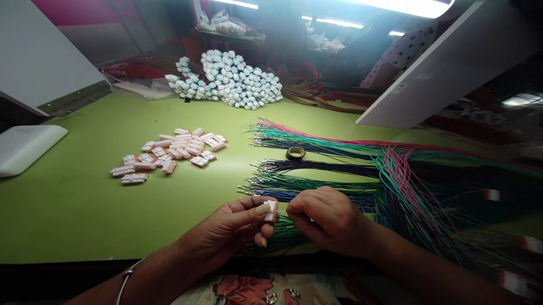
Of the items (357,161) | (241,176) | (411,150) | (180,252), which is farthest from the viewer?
(411,150)

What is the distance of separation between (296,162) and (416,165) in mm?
347

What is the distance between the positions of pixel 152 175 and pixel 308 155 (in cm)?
34.2

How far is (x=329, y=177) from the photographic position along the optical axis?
30.7 centimetres

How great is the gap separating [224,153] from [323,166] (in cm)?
24.5

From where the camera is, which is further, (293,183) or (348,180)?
(348,180)

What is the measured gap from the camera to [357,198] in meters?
0.275

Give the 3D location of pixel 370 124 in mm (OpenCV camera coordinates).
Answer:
(365, -151, 513)

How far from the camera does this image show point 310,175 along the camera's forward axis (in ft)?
0.996

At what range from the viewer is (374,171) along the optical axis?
334 mm

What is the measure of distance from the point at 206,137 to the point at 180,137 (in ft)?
0.191

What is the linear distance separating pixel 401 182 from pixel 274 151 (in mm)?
306

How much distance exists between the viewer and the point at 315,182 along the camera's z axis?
11.47 inches

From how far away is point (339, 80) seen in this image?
5.531 feet

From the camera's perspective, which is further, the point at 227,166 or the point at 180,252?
the point at 227,166

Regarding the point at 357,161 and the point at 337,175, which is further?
the point at 357,161

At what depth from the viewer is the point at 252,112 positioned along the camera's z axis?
0.460 meters

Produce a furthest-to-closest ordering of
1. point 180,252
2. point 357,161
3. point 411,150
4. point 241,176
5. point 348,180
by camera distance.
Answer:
point 411,150
point 357,161
point 348,180
point 241,176
point 180,252

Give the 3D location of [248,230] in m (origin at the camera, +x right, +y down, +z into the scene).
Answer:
(-0.040, 0.143, 0.188)

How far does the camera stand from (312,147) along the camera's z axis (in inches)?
14.61

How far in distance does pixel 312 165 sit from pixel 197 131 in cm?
31.0

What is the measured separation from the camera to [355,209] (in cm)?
16.1

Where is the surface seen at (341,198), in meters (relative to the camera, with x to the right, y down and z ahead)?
(0.082, 0.074, 0.167)
